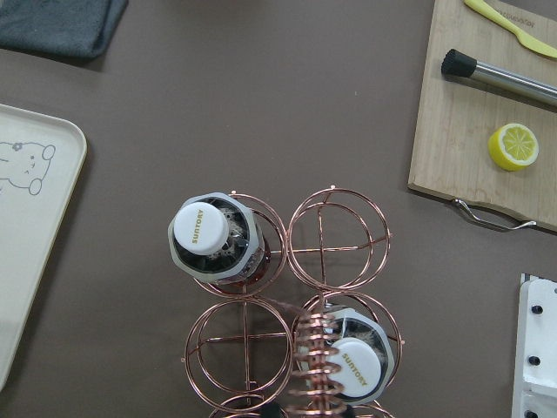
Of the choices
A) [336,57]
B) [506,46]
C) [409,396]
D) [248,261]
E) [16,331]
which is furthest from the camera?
[506,46]

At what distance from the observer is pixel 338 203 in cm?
49.5

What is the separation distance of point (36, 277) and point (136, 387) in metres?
0.151

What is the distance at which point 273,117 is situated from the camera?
510 mm

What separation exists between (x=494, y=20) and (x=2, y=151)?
0.684 m

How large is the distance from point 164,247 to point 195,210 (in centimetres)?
20.0

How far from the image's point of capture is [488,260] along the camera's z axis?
1.671ft

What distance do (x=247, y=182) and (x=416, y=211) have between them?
0.705ft

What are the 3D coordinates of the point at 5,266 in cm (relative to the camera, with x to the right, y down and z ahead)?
(-28.1, 5.6, 41.5)

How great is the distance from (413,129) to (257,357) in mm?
351

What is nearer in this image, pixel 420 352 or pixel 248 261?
pixel 248 261

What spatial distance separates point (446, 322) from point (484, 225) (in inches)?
5.41

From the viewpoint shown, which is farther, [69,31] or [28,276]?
[69,31]

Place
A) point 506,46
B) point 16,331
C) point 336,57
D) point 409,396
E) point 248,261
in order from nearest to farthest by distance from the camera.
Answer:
point 248,261, point 16,331, point 409,396, point 336,57, point 506,46

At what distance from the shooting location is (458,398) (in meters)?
0.459

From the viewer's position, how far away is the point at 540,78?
0.592 meters

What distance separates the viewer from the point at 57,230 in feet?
1.412

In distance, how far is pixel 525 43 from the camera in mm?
601

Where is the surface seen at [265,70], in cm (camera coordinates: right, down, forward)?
(-1.8, -18.2, 52.4)

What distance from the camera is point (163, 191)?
463 millimetres

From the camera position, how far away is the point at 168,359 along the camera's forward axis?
1.376ft

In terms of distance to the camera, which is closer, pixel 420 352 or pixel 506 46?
pixel 420 352

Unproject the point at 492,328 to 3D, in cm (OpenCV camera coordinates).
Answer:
(25.7, 14.1, 48.7)
